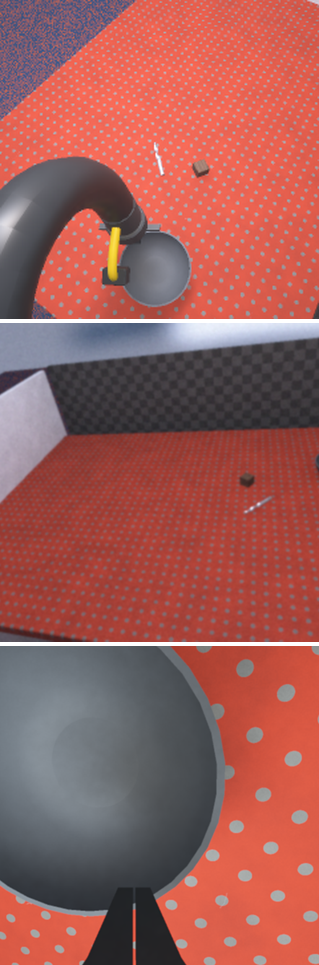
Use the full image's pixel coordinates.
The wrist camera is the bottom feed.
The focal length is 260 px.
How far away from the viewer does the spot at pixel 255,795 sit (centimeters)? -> 15.7 centimeters
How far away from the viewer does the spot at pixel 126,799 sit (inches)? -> 6.3 inches
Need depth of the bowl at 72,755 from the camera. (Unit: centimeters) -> 15.5 centimeters
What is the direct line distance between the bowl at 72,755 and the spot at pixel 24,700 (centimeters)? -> 3.9 centimeters
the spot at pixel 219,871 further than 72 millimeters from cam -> yes
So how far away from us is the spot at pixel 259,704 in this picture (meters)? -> 0.141 meters
